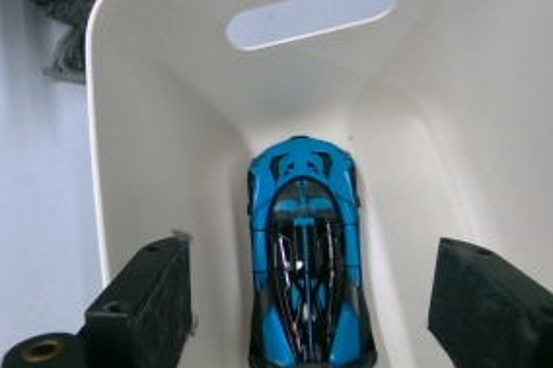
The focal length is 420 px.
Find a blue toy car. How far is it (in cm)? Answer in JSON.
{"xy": [312, 341], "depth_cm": 22.5}
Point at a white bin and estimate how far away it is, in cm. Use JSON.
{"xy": [499, 104], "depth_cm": 22.7}
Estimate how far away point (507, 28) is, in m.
0.203
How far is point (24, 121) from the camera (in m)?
0.318
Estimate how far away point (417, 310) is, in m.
0.258
